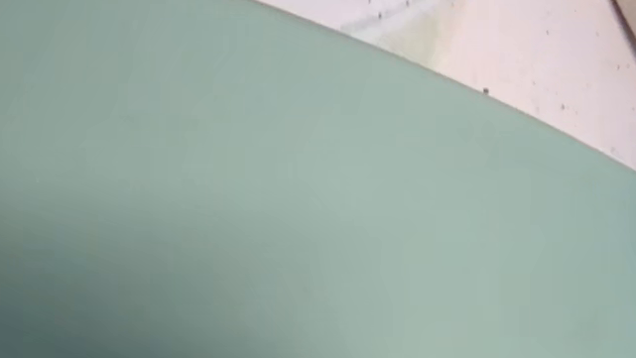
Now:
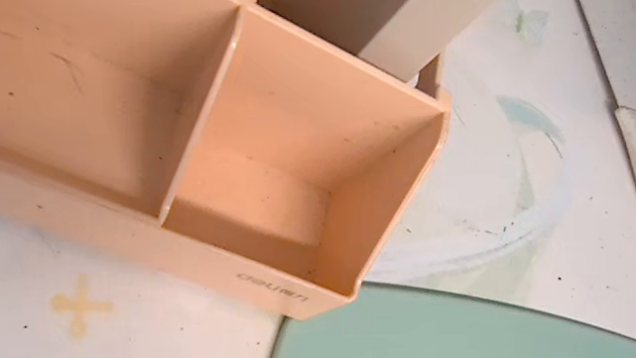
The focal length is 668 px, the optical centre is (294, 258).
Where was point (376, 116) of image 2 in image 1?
out of view
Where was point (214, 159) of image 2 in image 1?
out of view
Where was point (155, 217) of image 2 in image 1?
out of view
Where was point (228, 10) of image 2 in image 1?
out of view
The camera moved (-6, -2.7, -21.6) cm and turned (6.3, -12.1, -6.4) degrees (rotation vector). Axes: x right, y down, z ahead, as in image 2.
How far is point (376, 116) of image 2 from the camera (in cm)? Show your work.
Same point in image 1: out of view, so can't triangulate
Depth ≈ 25.4 cm
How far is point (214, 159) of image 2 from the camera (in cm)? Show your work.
Same point in image 1: out of view, so can't triangulate
Depth ≈ 29.7 cm
